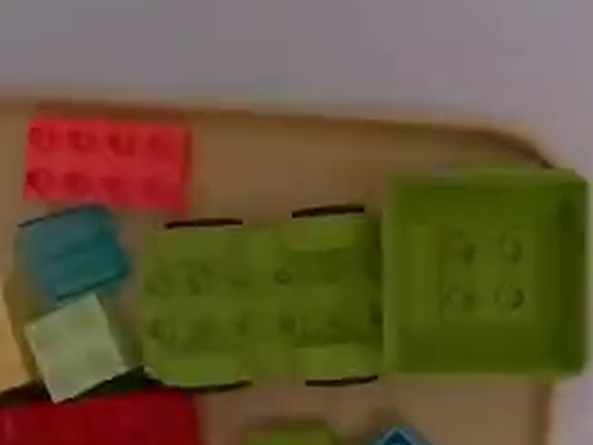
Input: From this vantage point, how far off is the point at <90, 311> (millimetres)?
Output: 330 mm
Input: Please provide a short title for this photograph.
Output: Toy Bricks on a Tray
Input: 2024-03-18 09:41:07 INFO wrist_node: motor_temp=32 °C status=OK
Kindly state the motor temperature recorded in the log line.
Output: The recorded motor temperature is 32 °C.
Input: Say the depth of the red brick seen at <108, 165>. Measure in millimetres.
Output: 340 mm
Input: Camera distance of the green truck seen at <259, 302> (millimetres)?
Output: 308 mm
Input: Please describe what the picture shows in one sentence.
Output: The picture shows a blurry overhead view of a green toy vehicle with an open, box-like section, surrounded by red, teal and pale green blocks on a brown tray.
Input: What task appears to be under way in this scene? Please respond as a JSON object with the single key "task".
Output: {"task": "possibly sorting or picking up toy building pieces; no action is visible"}
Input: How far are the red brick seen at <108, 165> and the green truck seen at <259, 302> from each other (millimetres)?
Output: 82 mm
